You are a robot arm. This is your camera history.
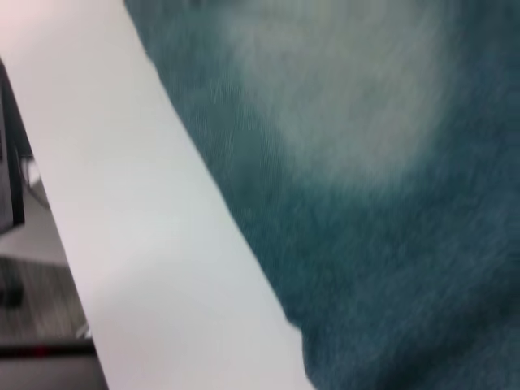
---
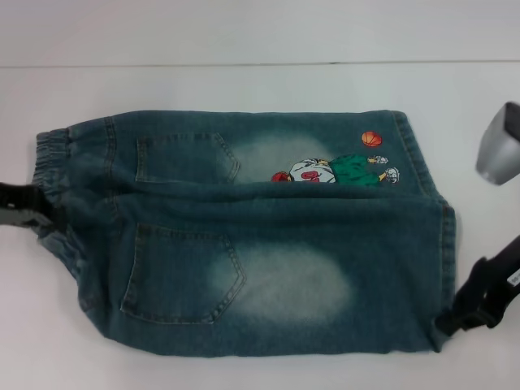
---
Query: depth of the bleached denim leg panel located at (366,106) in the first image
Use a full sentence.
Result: Relative to the camera, the bleached denim leg panel located at (366,106) in the first image sits at a depth of 9 inches.
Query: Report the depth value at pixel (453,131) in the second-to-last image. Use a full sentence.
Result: The depth of pixel (453,131) in the second-to-last image is 8 inches.
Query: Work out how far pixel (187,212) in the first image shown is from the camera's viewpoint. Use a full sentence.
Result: From the lens, pixel (187,212) in the first image shown is about 11 inches away.
